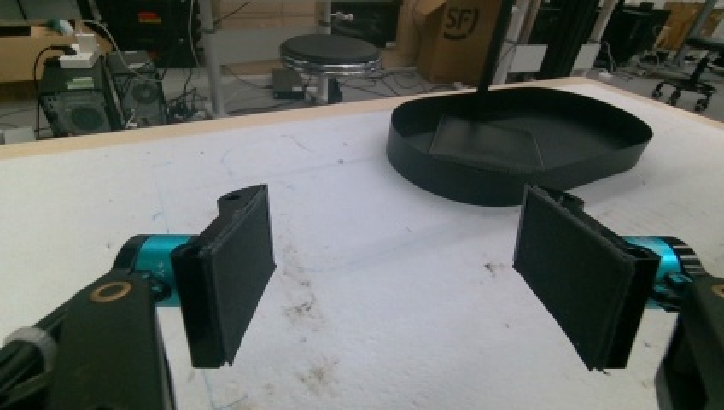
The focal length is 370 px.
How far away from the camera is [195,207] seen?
0.26 m

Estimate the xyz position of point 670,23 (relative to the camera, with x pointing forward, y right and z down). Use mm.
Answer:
(3417, 2856, -1690)

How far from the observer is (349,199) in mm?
282

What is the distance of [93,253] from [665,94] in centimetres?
401.0

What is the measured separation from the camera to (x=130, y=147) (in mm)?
316

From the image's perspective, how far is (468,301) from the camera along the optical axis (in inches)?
8.29

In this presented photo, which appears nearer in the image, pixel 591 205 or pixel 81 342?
pixel 81 342

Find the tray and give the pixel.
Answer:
(615, 149)

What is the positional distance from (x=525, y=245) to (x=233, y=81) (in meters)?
2.43

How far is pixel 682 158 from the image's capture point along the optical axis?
400 millimetres

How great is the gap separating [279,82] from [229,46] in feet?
2.01

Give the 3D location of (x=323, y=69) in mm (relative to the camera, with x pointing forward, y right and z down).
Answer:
(1039, -109, -382)

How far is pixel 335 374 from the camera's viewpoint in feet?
0.55

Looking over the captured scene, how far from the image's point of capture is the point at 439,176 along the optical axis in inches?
11.25

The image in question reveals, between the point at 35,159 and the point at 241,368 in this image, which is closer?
the point at 241,368

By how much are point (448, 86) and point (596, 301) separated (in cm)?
271.4

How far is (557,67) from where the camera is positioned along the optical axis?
58.46 inches

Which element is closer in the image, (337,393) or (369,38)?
(337,393)
